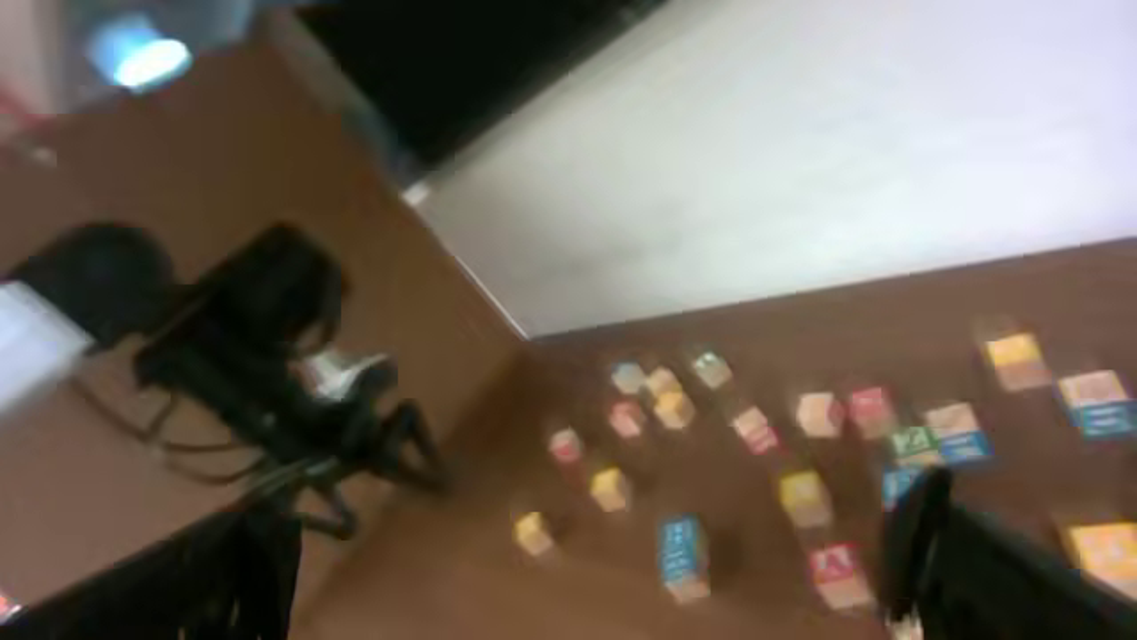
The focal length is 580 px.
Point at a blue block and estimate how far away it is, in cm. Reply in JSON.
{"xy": [965, 447], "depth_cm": 43.7}
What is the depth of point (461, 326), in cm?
119.9
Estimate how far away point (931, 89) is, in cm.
53.4
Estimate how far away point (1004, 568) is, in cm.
7.0
